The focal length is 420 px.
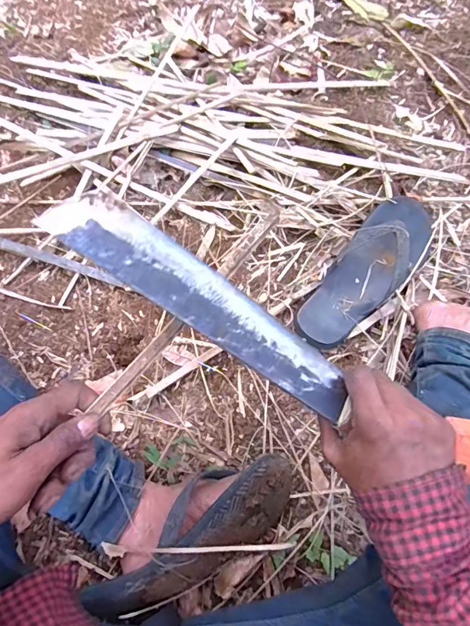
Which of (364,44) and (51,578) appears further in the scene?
(364,44)

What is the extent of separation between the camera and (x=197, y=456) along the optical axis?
1.788 ft

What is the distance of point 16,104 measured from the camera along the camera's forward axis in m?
0.769

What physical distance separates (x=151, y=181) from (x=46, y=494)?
1.880 ft

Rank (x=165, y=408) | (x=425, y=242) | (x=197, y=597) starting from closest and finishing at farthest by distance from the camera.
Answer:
(x=197, y=597) → (x=165, y=408) → (x=425, y=242)

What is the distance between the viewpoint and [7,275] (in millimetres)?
656

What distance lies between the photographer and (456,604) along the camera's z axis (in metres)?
0.259

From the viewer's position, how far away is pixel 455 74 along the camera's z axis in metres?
0.851

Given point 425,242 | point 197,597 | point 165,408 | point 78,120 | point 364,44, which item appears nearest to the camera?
point 197,597

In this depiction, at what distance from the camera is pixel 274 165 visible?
2.285ft

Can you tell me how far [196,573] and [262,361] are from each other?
30.9cm

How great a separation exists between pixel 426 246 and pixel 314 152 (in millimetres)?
251

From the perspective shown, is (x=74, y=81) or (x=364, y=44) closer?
(x=74, y=81)

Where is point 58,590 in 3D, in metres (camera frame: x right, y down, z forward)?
(-0.159, 0.250, 0.374)

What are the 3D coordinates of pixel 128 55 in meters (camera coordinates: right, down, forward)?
(-0.222, -0.537, 0.865)

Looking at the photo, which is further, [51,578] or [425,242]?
[425,242]

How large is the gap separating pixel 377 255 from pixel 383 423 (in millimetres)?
417

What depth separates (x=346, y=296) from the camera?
631 mm

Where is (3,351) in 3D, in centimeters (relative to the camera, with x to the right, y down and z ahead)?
(-33.8, 5.7, 60.6)

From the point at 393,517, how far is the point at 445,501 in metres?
0.035

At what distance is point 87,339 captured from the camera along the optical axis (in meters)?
0.614

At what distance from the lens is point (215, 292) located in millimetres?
288

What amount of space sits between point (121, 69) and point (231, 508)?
816mm
